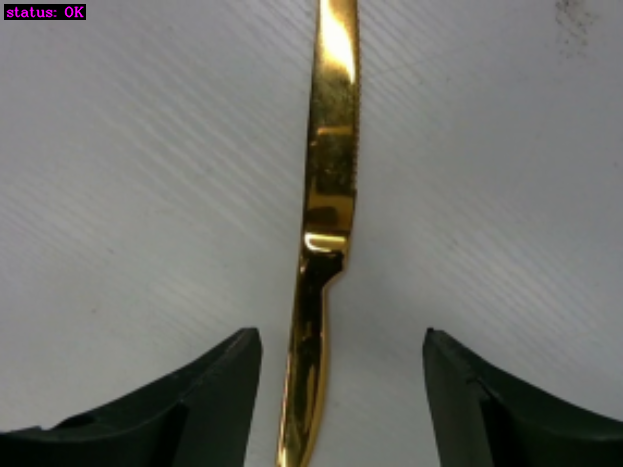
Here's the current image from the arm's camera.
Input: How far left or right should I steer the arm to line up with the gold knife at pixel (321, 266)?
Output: 0.7 cm to the left.
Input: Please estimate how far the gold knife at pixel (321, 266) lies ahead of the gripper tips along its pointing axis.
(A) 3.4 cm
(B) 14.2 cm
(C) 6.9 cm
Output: (A) 3.4 cm
